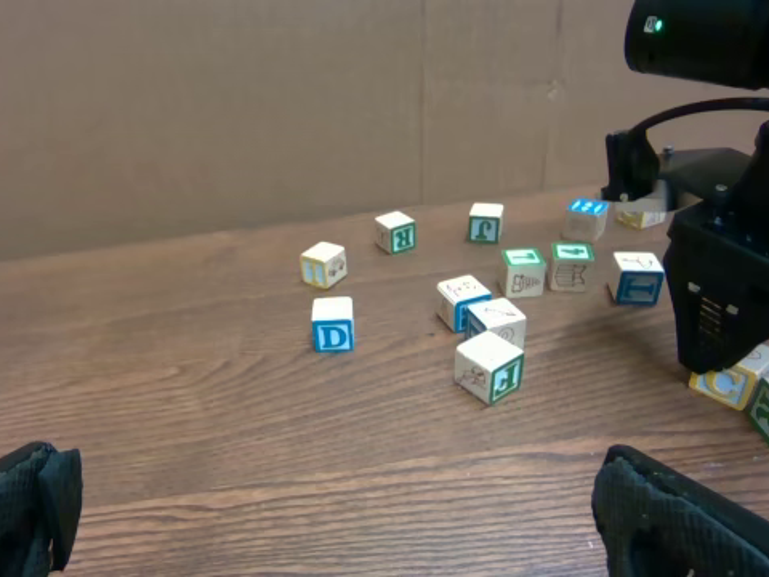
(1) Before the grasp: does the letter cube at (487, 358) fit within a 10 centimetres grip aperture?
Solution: yep
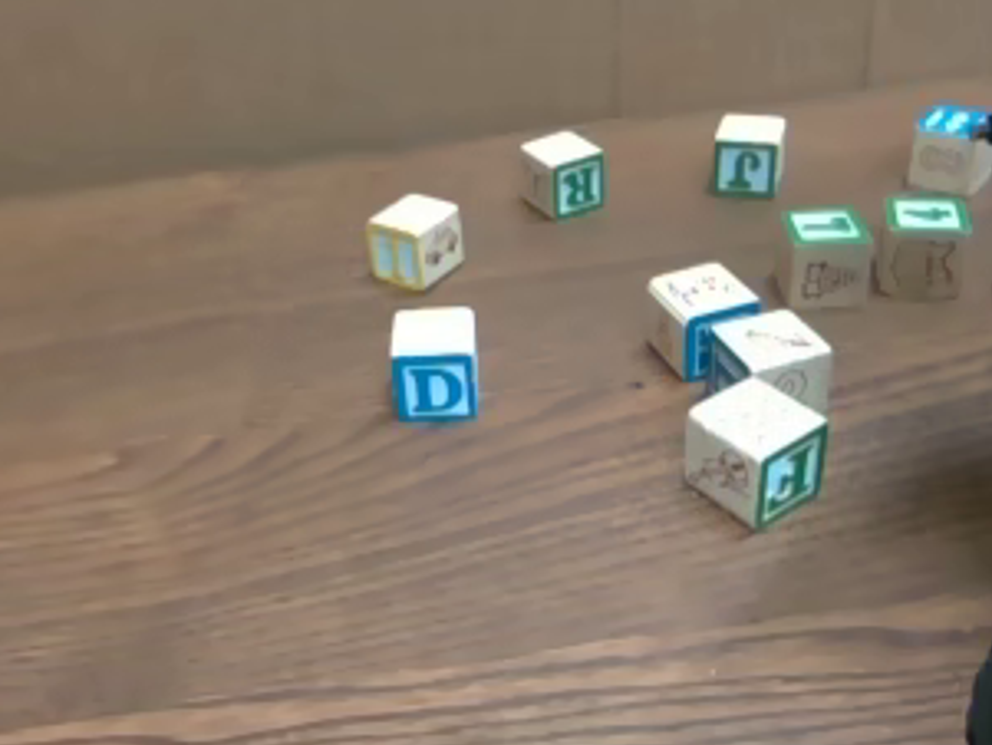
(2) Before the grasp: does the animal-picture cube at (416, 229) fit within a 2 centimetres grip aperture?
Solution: nope
